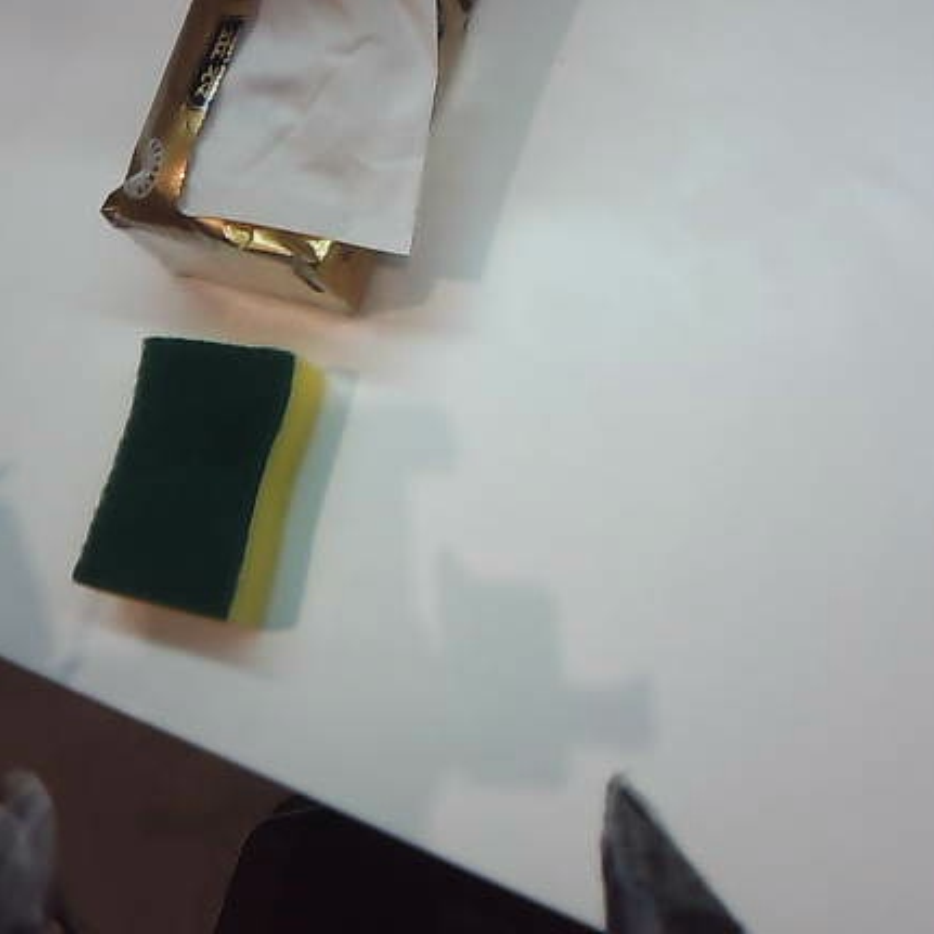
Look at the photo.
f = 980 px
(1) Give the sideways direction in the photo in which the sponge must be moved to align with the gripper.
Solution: right
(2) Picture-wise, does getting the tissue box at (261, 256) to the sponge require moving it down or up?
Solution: down
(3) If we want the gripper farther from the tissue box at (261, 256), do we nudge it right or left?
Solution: right
